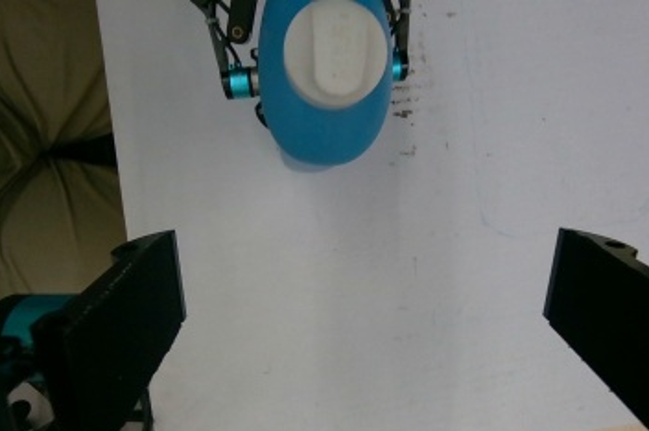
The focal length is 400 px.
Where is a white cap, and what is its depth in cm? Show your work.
Position in the image: (336, 48)
Edge pixels: (284, 54), (386, 54)
Apparent span = 386 - 284 = 102 px
Real span ≈ 3.2 cm
Depth = focal length × real span / apparent span = 400 × 3.2 / 102 = 12.5 cm
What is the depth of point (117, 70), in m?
0.318
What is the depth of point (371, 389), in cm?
35.4
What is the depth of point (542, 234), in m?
0.362
